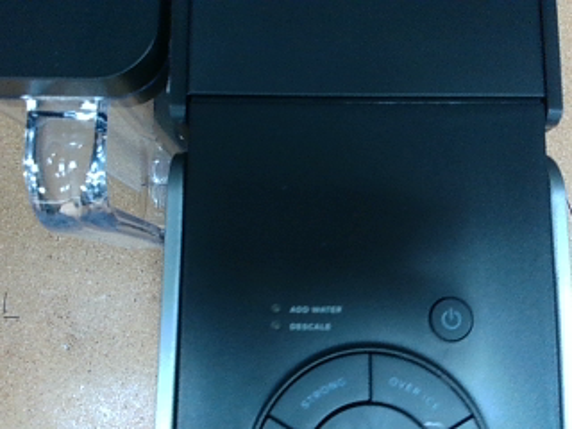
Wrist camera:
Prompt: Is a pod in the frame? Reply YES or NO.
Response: NO

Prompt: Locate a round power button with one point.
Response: <454, 320>

